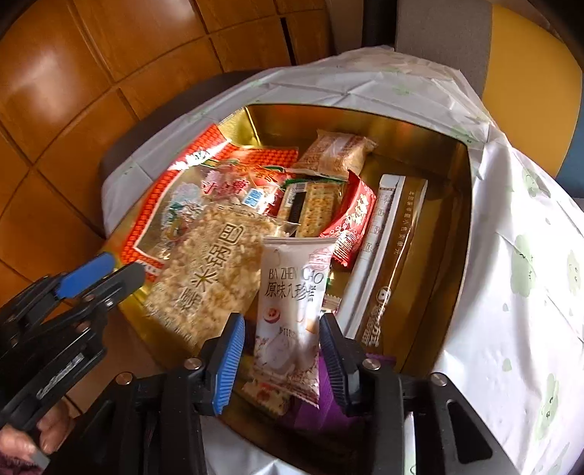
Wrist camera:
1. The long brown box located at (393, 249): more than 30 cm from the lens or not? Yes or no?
no
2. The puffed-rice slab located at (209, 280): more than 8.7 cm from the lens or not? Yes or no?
yes
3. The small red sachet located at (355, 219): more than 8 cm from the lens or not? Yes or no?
yes
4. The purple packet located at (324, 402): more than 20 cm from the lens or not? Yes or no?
no
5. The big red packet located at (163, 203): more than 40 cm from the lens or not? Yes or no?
no
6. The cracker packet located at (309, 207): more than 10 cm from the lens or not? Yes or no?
yes
